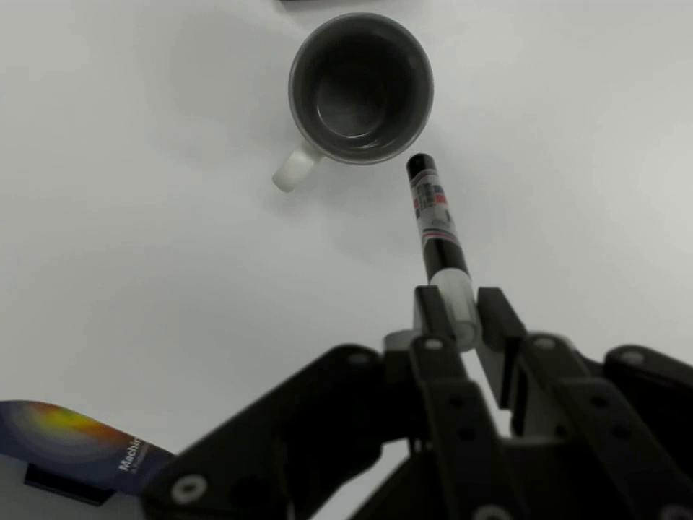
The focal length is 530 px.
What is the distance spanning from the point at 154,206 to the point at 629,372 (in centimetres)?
40.0

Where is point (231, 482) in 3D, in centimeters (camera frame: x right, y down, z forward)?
(-1.8, 3.6, 8.5)

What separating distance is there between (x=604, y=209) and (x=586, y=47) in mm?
137

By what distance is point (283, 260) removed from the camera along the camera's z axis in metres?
0.457

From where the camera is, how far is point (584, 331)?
487mm

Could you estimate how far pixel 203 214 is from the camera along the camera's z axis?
44.5cm

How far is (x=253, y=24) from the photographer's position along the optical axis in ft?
1.351

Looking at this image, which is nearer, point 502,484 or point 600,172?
point 502,484

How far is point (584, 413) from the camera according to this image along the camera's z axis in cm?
9.3

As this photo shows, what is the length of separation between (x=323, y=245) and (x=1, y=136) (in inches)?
10.38

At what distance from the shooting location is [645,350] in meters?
0.121

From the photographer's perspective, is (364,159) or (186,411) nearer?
(364,159)

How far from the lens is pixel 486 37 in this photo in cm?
42.2

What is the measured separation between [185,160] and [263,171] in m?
0.062

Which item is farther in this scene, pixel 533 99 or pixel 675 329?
pixel 675 329

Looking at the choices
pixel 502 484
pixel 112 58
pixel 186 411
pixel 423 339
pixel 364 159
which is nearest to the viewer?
pixel 502 484

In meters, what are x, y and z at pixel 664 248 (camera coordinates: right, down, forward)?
(0.289, -0.011, 0.471)

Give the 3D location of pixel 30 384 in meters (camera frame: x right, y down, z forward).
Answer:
(-0.276, 0.109, 0.474)

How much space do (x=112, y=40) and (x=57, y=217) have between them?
0.482 ft

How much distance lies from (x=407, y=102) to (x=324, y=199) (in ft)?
0.416

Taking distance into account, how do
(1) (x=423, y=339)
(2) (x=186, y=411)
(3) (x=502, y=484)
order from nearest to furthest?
(3) (x=502, y=484) → (1) (x=423, y=339) → (2) (x=186, y=411)

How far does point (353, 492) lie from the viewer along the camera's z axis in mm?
502

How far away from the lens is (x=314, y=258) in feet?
1.504
